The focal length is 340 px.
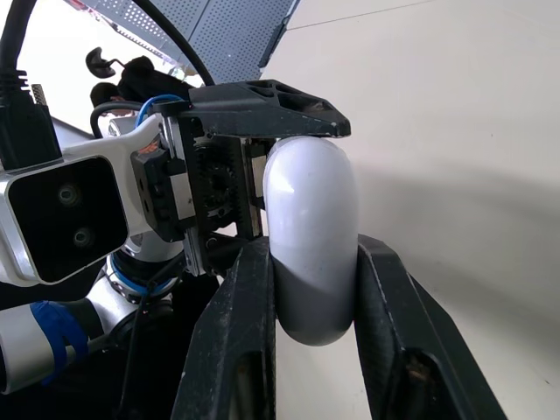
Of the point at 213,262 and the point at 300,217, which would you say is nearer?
the point at 300,217

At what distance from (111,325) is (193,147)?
0.251m

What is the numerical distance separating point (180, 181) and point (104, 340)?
252 millimetres

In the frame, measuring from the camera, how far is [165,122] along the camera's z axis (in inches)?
5.27

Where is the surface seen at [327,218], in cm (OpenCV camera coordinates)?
(1.0, 0.1, 7.2)

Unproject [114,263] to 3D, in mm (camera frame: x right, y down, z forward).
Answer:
(-138, 43, 280)

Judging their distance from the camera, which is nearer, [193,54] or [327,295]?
[327,295]

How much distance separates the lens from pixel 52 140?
0.126 meters

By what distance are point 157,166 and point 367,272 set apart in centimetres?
9.6

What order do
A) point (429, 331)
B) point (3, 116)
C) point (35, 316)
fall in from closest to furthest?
point (429, 331) → point (3, 116) → point (35, 316)

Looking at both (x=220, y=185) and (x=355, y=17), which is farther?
(x=355, y=17)

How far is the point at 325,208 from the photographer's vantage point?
0.235 feet

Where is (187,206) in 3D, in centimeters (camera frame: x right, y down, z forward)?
(-3.8, -0.2, 14.1)

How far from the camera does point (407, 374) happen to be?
5.9cm

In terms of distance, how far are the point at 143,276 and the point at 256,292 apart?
9.89 inches

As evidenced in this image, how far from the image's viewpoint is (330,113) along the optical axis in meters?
0.091

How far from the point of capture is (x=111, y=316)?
31.1 cm

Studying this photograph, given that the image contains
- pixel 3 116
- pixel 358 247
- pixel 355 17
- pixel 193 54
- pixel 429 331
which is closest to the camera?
pixel 429 331

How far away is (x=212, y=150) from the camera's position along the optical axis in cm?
14.9

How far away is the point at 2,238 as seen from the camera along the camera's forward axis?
12.0cm

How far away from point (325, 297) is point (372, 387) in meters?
0.020

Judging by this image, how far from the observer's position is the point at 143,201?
0.148 meters
